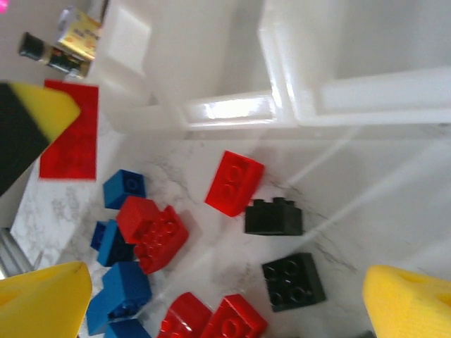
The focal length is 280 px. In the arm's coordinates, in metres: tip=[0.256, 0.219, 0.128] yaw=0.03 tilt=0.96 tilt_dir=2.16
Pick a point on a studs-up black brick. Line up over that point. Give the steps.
Studs-up black brick: at (293, 283)
Going straight down, the gripper lands at: (336, 274)
Error right in the picture ≈ -0.021 m
Error up in the picture ≈ -0.005 m
Picture right, in the arm's axes = (cos(yaw), sin(yaw)) = (cos(0.03), sin(0.03)) = (1.000, 0.030)
Picture up, in the arm's axes = (-sin(yaw), cos(yaw)) = (-0.030, 1.000)
Move = error right × picture right + error up × picture up = -0.021 × (1.000, 0.030) + (-0.005) × (-0.030, 1.000) = (-0.021, -0.006) m
Target = tip + move = (0.256, 0.219) + (-0.021, -0.006) = (0.235, 0.213) m
Length of the move = √((-0.021)² + (-0.006)²) = 0.022 m
Already lined up (within 0.02 m)? 0.022 ≥ 0.02, so no
